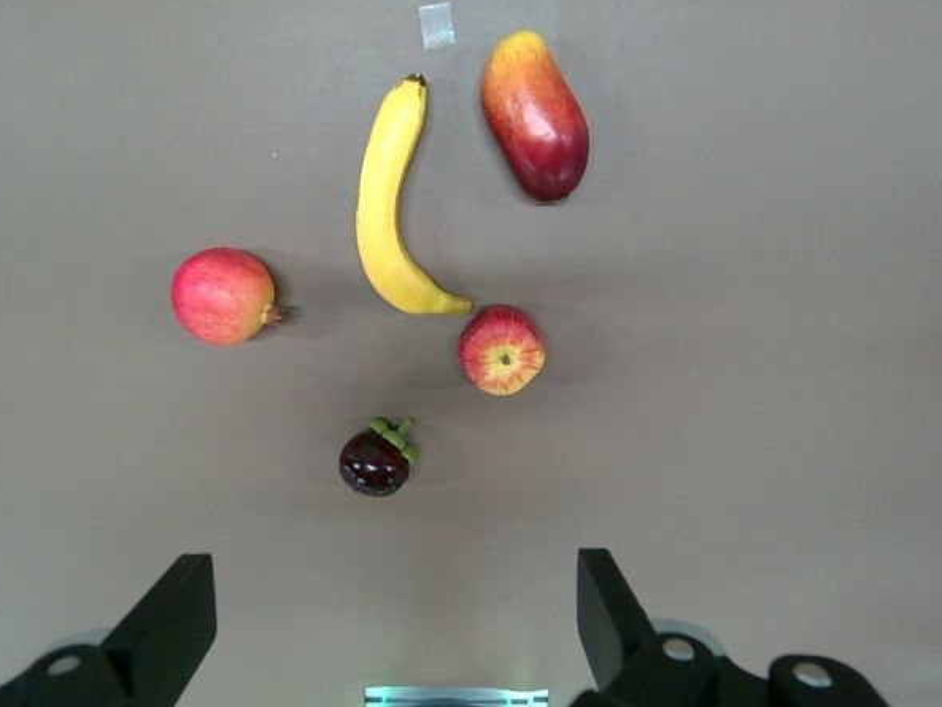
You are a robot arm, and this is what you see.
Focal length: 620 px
[request] In the image, should the apple near (502, 351) move up or down to reach the banana near (389, 207)?
[reply] up
[request] is the apple near (502, 351) right of the gripper?
[reply] yes
[request] For the gripper to line itself up with the banana near (389, 207), does it need to move left or right?
[reply] left
[request] Does 70 centimetres of forward motion overshoot the apple near (502, 351), in terms of where the gripper's fingertips end up?
[reply] yes
